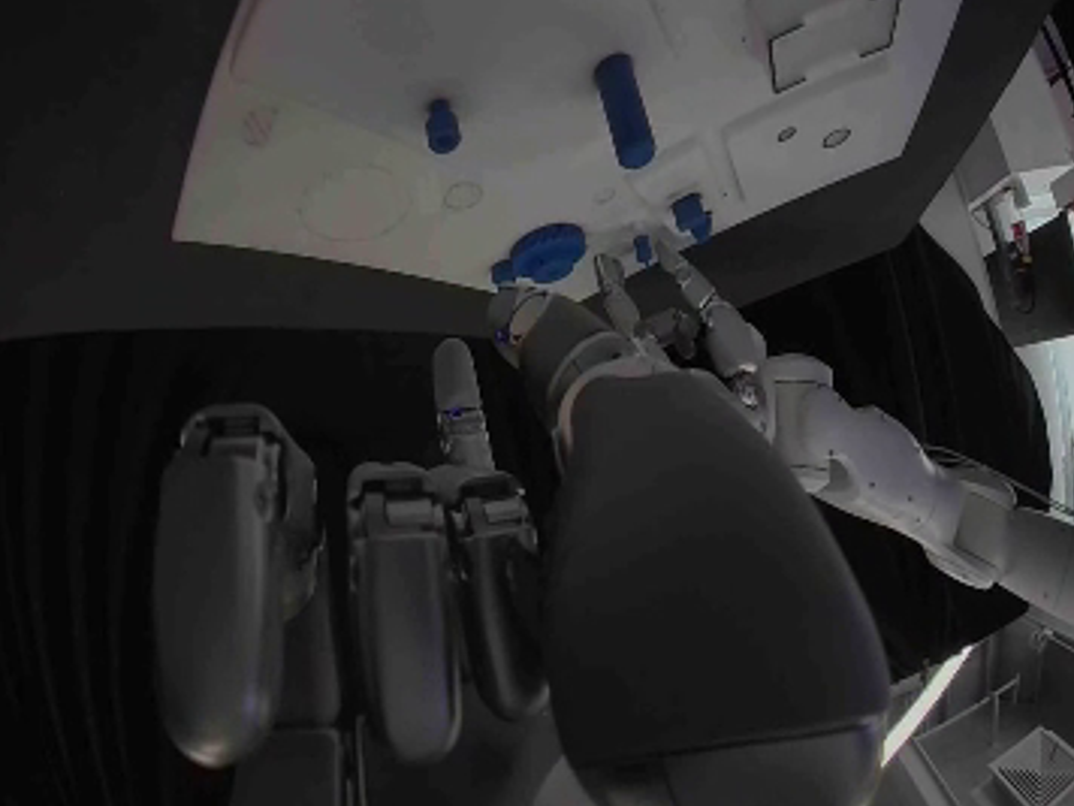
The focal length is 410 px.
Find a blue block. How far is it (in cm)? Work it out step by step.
Location: (616, 79)
Opposite edges: (610, 59), (640, 166)
Apparent size = √((640 - 610)² + (166 - 59)²) = 111 px
Physical size ≈ 4.0 cm
Depth = focal length × physical size / apparent size = 410 × 4.0 / 111 = 14.8 cm
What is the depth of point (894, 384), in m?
1.085
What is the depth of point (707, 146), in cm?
22.9
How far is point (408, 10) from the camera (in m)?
0.096
